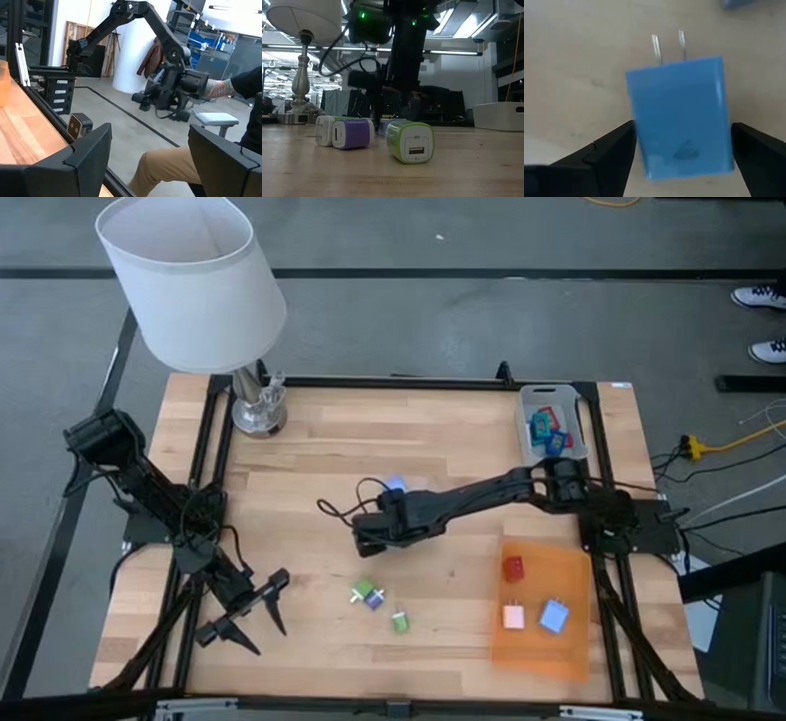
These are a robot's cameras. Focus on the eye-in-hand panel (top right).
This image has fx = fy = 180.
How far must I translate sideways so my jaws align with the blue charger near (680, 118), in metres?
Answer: left by 0.005
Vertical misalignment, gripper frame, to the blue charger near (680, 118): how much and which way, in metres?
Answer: up by 0.015
